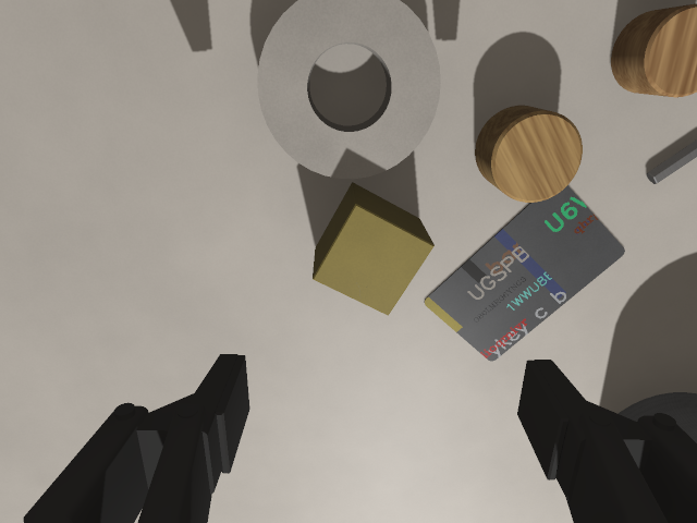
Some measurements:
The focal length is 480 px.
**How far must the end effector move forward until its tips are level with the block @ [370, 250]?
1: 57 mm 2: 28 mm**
1

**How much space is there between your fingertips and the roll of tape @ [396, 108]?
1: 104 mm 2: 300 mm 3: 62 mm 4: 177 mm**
1

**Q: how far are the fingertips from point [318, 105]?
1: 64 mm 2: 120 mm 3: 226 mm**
2

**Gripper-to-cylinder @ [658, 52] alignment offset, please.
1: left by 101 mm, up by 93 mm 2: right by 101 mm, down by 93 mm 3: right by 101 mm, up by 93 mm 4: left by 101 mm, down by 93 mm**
3

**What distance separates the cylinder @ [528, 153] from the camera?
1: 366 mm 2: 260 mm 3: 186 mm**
3

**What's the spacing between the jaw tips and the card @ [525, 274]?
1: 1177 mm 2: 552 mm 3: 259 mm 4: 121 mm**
4

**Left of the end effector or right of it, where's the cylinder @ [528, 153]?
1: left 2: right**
2

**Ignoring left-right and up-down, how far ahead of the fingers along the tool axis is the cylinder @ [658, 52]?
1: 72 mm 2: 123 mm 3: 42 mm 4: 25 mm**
1

